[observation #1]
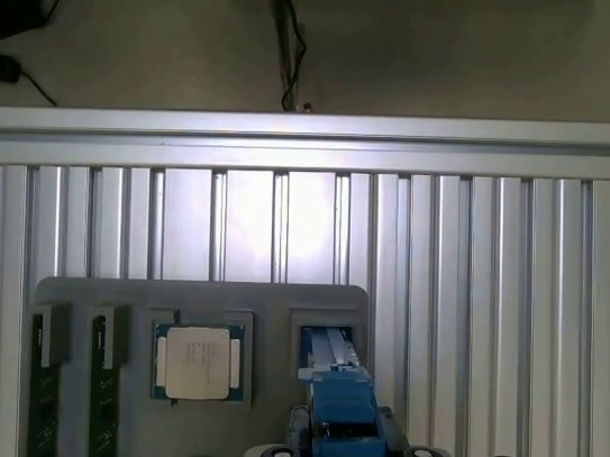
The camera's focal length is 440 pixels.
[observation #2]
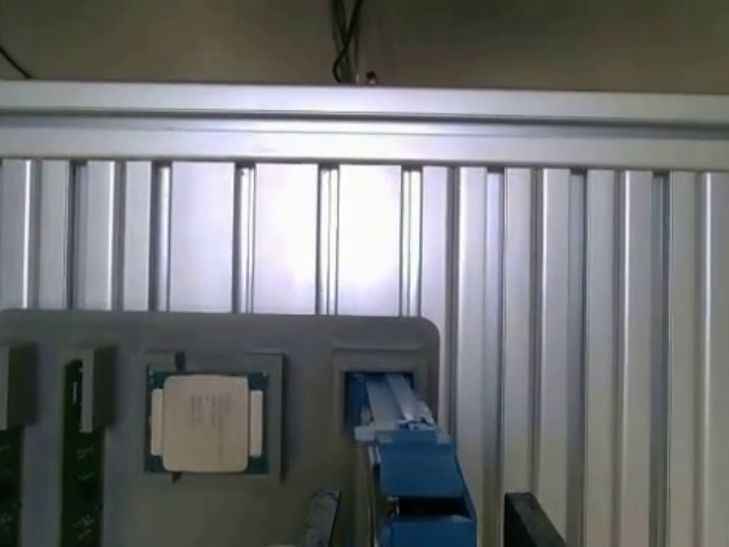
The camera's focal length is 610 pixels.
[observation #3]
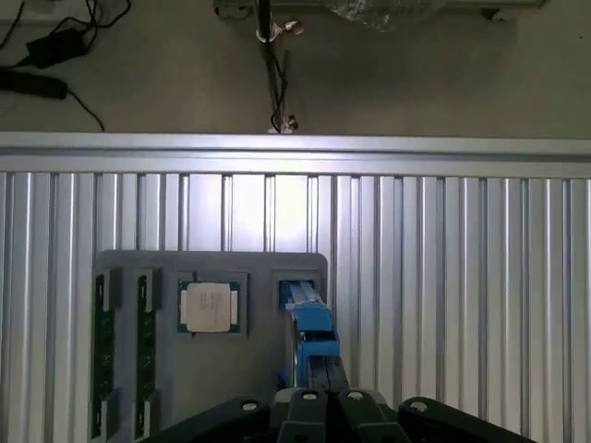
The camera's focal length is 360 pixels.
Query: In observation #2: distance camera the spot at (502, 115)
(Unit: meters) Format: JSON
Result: {"answer_m": 0.29}
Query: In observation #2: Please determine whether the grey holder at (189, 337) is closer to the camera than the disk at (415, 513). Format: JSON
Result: {"answer": false}
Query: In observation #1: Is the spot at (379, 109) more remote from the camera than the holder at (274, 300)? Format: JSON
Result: {"answer": true}
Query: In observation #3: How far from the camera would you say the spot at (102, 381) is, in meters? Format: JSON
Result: {"answer_m": 0.30}
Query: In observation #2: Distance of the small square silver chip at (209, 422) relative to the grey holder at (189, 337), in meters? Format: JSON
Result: {"answer_m": 0.04}
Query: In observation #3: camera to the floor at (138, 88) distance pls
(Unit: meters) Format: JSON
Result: {"answer_m": 1.18}
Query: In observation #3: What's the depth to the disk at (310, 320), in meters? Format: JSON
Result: {"answer_m": 0.17}
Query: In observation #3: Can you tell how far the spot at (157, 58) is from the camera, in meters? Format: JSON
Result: {"answer_m": 1.19}
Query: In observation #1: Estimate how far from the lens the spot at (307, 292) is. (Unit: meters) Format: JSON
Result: {"answer_m": 0.27}
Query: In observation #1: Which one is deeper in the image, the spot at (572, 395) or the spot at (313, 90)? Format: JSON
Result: {"answer": "spot at (313, 90)"}
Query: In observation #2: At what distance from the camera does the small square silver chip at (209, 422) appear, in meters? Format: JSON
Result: {"answer_m": 0.26}
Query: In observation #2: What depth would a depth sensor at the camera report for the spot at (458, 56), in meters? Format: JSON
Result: {"answer_m": 1.14}
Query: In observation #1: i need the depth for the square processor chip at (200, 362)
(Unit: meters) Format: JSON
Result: {"answer_m": 0.25}
